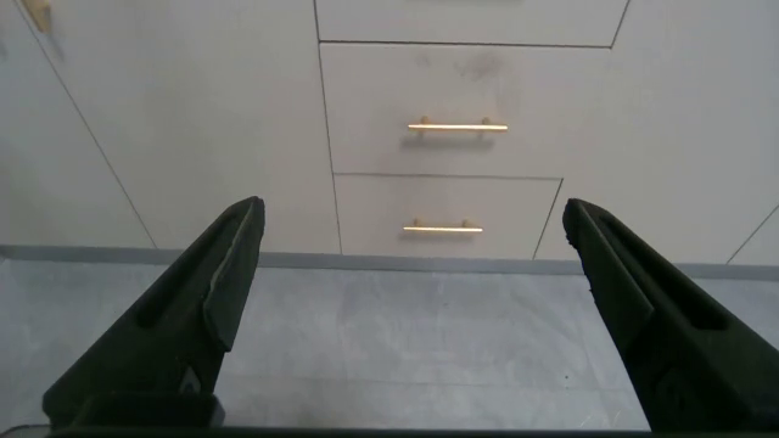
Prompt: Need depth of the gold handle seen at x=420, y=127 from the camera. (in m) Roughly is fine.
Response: That's 0.60 meters.

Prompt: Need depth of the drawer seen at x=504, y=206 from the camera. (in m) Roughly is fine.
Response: That's 0.72 meters.

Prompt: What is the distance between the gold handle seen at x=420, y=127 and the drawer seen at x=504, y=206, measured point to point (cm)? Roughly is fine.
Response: 23 centimeters or so.

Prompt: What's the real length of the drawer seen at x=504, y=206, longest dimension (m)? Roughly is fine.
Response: Probably 0.39 meters.

